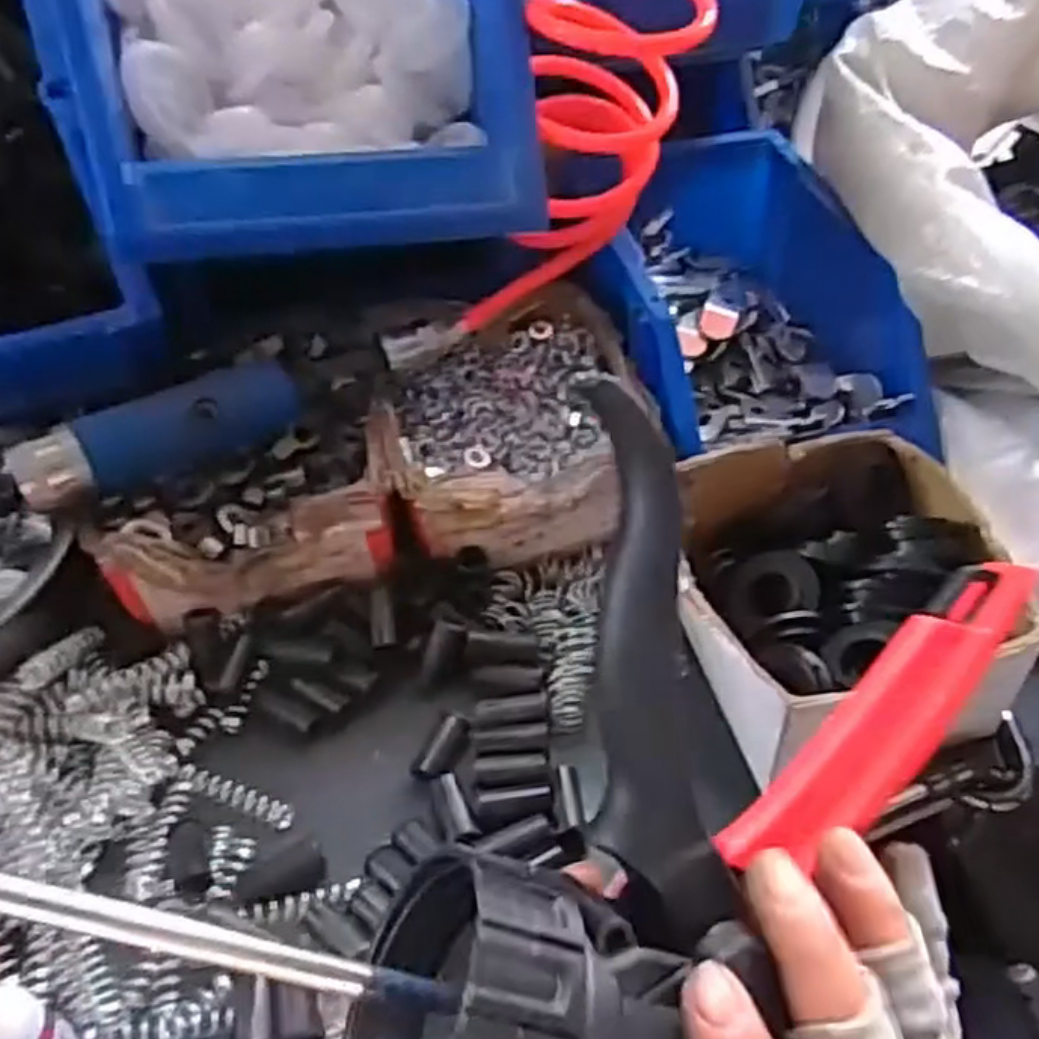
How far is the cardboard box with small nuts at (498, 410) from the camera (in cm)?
54.4
